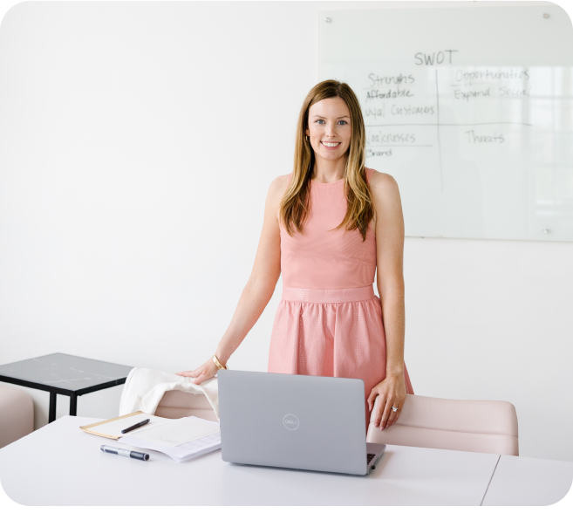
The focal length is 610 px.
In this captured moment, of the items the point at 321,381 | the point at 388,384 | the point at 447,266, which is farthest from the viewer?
the point at 447,266

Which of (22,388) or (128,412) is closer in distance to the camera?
(128,412)

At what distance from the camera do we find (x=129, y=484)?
3.87 feet

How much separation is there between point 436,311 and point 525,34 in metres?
1.26

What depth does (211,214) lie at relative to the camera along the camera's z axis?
3014mm

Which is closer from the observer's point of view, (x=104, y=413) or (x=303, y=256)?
(x=303, y=256)

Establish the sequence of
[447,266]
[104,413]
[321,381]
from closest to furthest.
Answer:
[321,381]
[447,266]
[104,413]

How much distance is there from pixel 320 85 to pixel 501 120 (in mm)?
1226

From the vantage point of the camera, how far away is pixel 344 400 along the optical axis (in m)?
1.18

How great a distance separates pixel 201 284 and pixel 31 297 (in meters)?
1.01

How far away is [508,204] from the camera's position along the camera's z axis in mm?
2674

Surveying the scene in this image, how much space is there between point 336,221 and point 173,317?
5.18 feet

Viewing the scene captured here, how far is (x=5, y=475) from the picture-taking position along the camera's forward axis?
47.7 inches

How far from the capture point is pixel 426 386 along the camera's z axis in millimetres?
2814

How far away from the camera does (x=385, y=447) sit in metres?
1.37

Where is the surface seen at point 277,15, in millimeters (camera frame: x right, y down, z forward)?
(-41, -1137, 2857)

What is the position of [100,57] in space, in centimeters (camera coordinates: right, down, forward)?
(-95, -102, 310)

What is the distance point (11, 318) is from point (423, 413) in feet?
8.58

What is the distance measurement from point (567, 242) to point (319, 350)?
1.47m

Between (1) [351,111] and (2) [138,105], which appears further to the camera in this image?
(2) [138,105]

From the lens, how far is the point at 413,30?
2.71 m

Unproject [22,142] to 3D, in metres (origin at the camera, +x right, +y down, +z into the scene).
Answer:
(-1.42, -0.61, 3.27)

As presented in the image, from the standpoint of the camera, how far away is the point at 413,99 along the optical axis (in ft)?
8.98
